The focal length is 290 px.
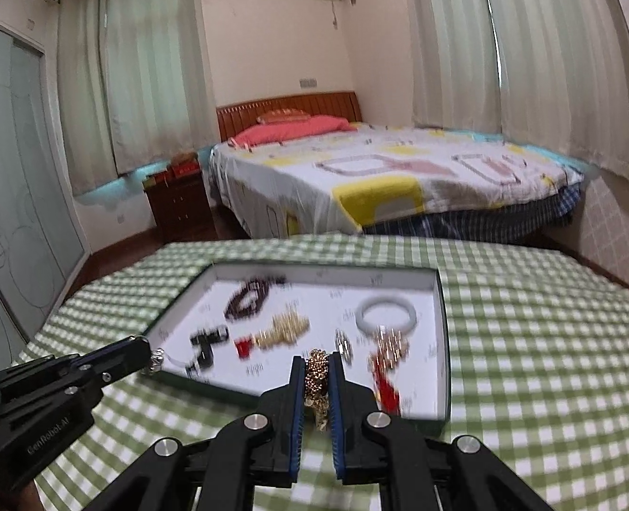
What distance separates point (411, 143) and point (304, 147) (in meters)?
0.532

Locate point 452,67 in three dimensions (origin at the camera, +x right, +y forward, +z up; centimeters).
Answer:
(87.8, 144.6, 125.5)

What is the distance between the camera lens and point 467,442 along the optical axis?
5.6 cm

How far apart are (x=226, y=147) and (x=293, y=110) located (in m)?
0.606

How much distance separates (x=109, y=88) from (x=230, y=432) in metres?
2.618

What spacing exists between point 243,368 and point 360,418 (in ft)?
0.750

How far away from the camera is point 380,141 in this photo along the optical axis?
1317mm

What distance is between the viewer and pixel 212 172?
7.306ft

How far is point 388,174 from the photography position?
66.2 cm

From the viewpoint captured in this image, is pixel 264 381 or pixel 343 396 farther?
pixel 264 381

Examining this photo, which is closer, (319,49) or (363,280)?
(363,280)

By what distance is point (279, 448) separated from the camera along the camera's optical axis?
0.064 m

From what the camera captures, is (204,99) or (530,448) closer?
(530,448)

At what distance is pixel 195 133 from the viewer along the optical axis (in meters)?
2.114

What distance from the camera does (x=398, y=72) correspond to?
201.7 cm

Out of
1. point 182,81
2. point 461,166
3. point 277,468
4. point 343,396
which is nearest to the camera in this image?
point 277,468

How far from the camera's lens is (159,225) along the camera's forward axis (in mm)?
2003

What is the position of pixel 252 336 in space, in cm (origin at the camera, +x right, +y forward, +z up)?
(-7.2, 31.9, -9.1)

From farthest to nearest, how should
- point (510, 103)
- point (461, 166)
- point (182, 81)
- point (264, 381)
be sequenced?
point (182, 81), point (510, 103), point (461, 166), point (264, 381)

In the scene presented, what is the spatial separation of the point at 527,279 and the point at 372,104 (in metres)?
2.615

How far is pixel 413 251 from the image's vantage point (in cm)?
48.9

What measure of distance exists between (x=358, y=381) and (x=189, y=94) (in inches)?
97.47

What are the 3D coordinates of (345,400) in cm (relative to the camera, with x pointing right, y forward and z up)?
(1.0, 8.5, -4.6)
